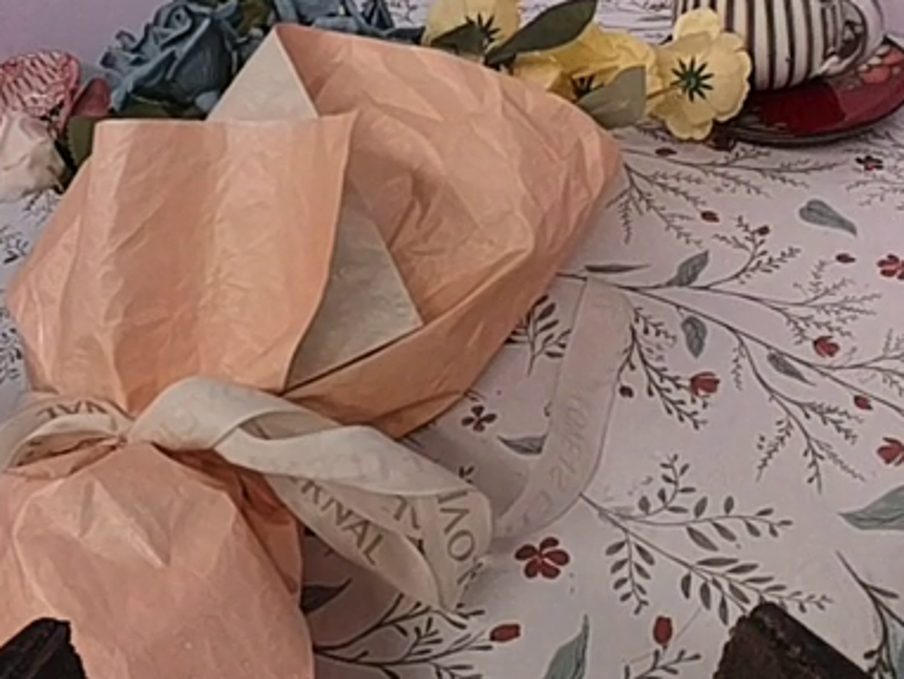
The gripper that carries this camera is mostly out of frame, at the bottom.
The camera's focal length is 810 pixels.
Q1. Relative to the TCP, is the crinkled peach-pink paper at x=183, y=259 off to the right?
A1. No.

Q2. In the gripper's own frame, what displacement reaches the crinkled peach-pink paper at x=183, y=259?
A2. Left by 0.071 m, down by 0.027 m and forward by 0.176 m.

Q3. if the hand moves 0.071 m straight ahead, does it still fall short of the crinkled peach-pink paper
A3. Yes.

